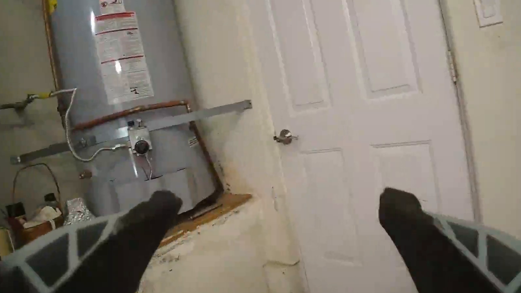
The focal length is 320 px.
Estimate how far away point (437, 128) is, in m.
1.071
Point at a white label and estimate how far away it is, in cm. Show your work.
Location: (124, 72)
Opposite edges: (99, 61), (143, 52)
Apparent size = √((143 − 99)² + (61 − 52)²) = 45 px
True size ≈ 18.8 cm
Depth = focal length × true size ÷ apparent size = 320 × 18.8 ÷ 45 = 133.7 cm
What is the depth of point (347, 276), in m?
1.422
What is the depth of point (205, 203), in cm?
157.5
